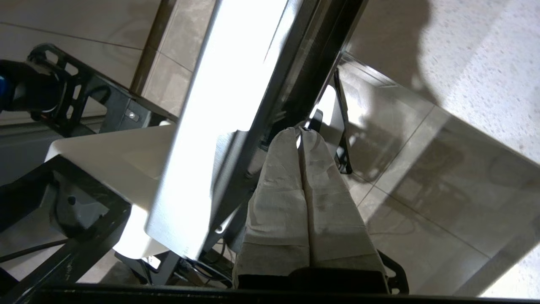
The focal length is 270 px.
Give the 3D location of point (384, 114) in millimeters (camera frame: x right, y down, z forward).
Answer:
(446, -153, 1065)

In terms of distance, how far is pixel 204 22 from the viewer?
47.03 inches

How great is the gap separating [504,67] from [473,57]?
0.112 ft

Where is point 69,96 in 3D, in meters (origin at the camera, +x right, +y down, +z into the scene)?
(-0.380, -0.106, 0.506)

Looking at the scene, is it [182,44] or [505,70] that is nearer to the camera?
[505,70]

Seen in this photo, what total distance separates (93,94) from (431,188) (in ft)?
3.835

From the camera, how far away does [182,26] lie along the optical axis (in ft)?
4.026

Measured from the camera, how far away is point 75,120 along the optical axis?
1.691 feet

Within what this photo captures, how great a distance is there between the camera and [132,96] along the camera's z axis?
48.5cm

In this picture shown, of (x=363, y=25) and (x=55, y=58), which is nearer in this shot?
(x=363, y=25)

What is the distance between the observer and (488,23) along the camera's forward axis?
298 mm

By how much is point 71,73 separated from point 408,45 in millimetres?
565

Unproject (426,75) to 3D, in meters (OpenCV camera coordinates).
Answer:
(0.189, -0.094, 0.327)

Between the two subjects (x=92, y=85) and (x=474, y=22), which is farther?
(x=92, y=85)

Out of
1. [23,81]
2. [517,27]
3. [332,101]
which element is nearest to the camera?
[517,27]

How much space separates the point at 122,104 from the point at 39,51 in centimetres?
18.7

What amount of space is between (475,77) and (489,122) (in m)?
0.057

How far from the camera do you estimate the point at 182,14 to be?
121.1 centimetres

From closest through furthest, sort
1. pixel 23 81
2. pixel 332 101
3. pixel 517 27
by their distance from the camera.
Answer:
pixel 517 27, pixel 23 81, pixel 332 101

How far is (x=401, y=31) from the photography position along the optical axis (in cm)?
32.5

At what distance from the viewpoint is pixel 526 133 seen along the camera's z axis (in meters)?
0.313

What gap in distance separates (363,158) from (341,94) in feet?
1.015

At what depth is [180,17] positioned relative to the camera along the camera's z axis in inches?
47.92
